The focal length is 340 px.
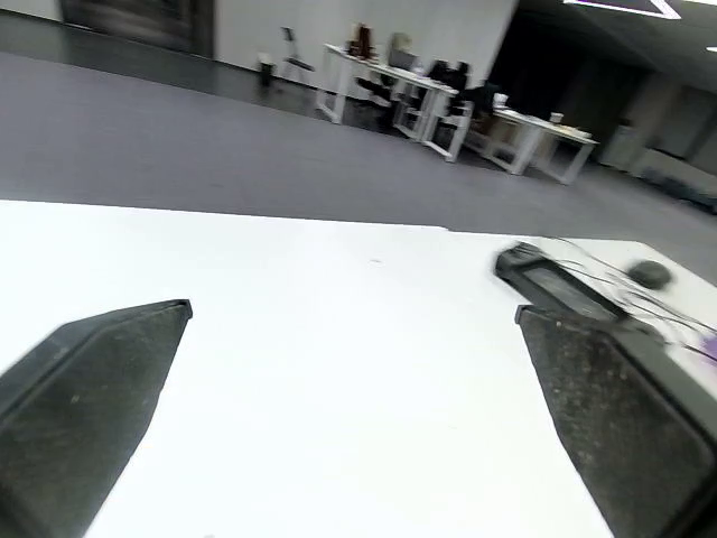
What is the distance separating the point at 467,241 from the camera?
566 millimetres

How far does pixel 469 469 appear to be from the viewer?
238 mm

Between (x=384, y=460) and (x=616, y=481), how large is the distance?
0.187 metres

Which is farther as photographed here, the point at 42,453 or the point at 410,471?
the point at 410,471

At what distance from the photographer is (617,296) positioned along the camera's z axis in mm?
570

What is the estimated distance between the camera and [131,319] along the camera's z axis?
0.074m

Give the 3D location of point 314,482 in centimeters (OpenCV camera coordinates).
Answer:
(-2.5, 11.7, 20.5)

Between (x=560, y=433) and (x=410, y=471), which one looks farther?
(x=410, y=471)

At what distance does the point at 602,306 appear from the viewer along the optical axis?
17.65 inches

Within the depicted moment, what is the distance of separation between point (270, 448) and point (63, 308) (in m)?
0.180

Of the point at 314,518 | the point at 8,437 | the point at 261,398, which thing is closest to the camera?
the point at 8,437

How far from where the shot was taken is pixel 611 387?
6.3 cm

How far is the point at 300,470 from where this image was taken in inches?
8.17

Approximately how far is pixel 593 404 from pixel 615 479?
0.044 ft

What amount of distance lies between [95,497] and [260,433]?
0.167 metres

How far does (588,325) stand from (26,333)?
11.97 inches

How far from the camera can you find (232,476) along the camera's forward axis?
0.192 m

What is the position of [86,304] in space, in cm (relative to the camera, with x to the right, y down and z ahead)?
(-19.9, 1.2, 25.1)

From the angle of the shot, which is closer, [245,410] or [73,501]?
[73,501]

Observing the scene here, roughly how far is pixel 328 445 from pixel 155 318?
0.571 ft

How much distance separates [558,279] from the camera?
46.3cm

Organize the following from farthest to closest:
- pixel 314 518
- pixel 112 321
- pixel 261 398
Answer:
pixel 261 398
pixel 314 518
pixel 112 321

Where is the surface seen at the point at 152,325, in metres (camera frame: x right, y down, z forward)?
(-0.049, 0.009, 0.082)
